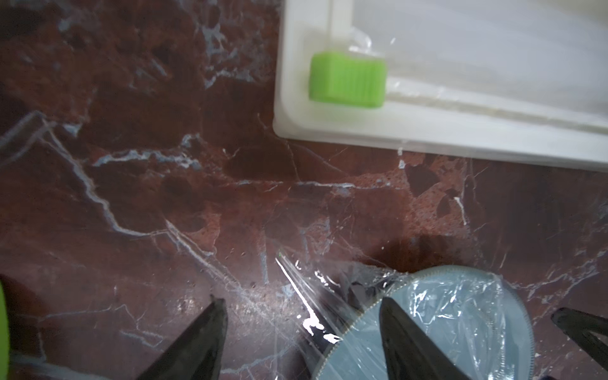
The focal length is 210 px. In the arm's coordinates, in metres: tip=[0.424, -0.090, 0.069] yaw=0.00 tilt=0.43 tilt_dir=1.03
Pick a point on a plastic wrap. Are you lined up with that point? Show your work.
Plastic wrap: at (454, 301)
Going straight down, the gripper lands at: (284, 256)
Offset right in the image ≈ 0.139 m
Offset up in the image ≈ -0.044 m
Image right, in the arm's axes = (cos(yaw), sin(yaw)) = (cos(0.00), sin(0.00)) = (1.000, 0.000)
Image up, in the arm's axes = (-sin(yaw), cos(yaw)) = (0.000, 1.000)
Move = offset right * image right + offset up * image up = 0.139 * (1.000, 0.000) + (-0.044) * (0.000, 1.000) = (0.139, -0.044) m
Target = tip + move = (0.424, -0.090) + (0.139, -0.044) = (0.563, -0.134) m
Distance to move = sqrt(0.139^2 + (-0.044)^2) = 0.146 m
Lined up (within 0.02 m)? 0.146 >= 0.02, so no
